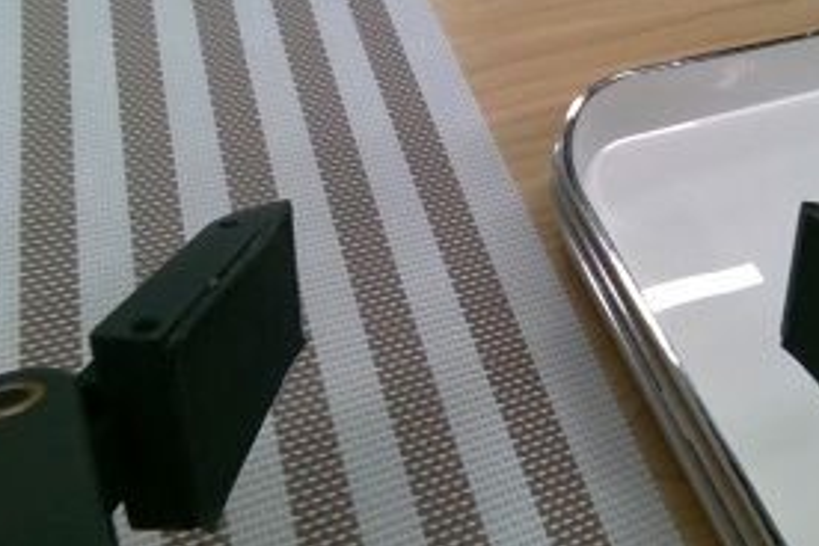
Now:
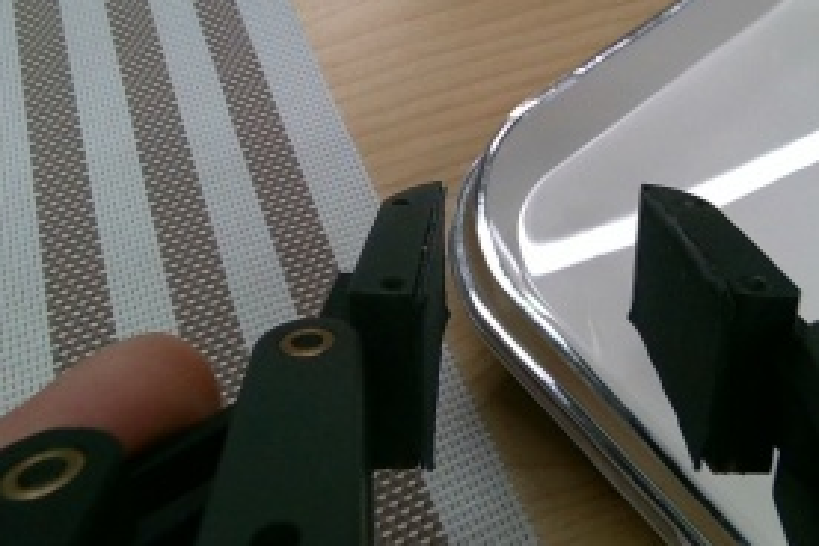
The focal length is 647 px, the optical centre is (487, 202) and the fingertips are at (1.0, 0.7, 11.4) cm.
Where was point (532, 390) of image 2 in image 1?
[659, 408]
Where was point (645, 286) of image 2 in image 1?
[813, 312]
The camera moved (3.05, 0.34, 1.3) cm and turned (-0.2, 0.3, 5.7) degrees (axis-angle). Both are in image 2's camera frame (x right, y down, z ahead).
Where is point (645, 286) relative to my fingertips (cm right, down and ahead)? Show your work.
Match in image 1: (813, 312)
Lens distortion: small
Without the rotation = (813, 312) rotated by (0.2, -0.3, -5.7) degrees = (818, 277)
Shift in x = 818 - 645 = 173 px
Pixels from centre = 818 - 487 = 331 px
Depth = (focal length × move right - pixels from centre × move ahead) / shift = (647 × 3.05 - 331 × 1.3) / 173 = (1973.35 - 430.3) / 173 = 1543.05 / 173 = 8.9 cm
Right of the camera = (x - centre x) × depth / focal length = (645 - 487) × 8.9 / 647 = 2.2 cm
Down from the camera = (y - centre y) × depth / focal length = (286 - 202) × 8.9 / 647 = 1.2 cm
From the fingertips = (right, down, depth) - fingertips = (2.2, 1.2, 8.9) - (1.0, 0.7, 11.4) = (1.2, 0.5, -2.5) cm
Between the fingers? yes
